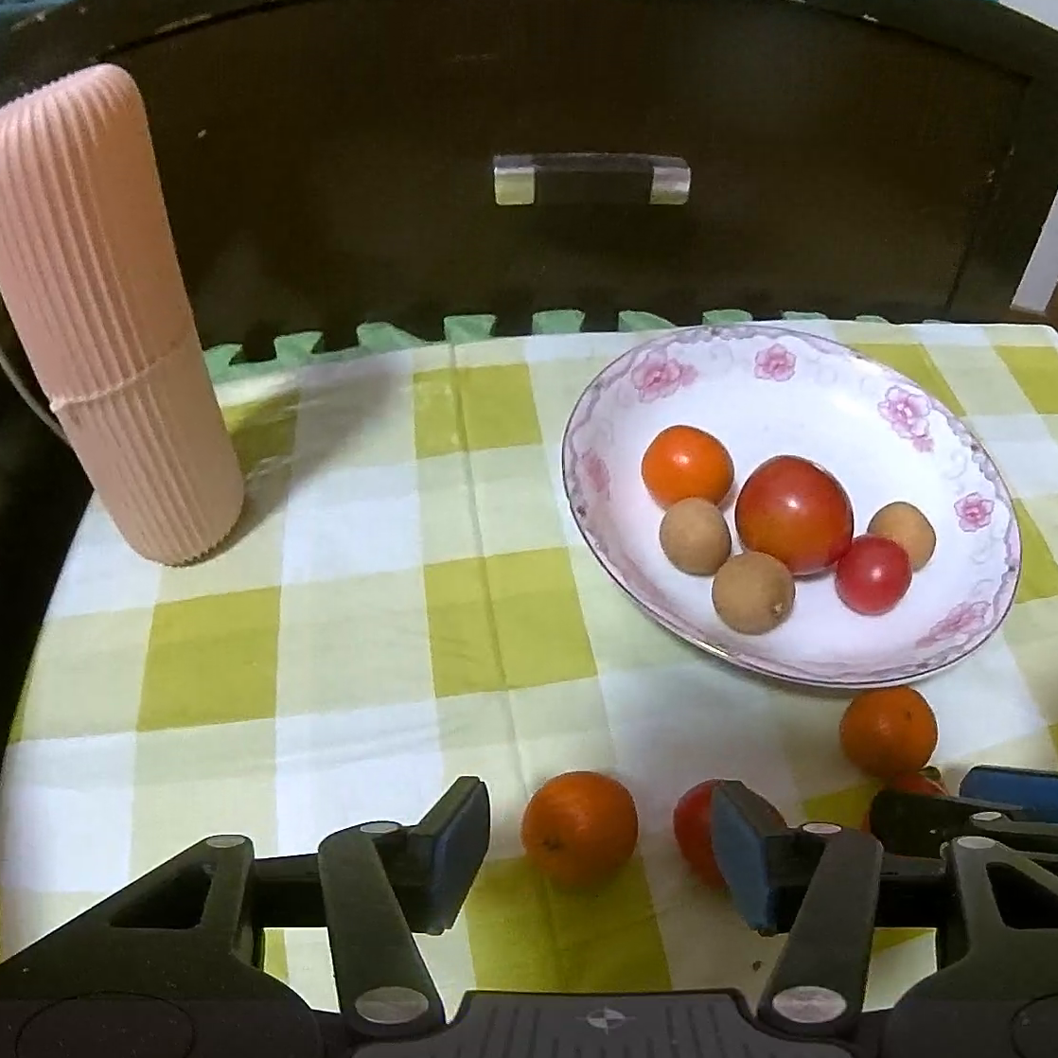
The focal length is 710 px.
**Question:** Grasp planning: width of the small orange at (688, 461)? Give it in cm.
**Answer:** About 3.4 centimeters.

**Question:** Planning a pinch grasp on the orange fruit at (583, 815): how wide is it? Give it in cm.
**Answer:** About 3.2 centimeters.

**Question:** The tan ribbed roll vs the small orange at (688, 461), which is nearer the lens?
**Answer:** The tan ribbed roll.

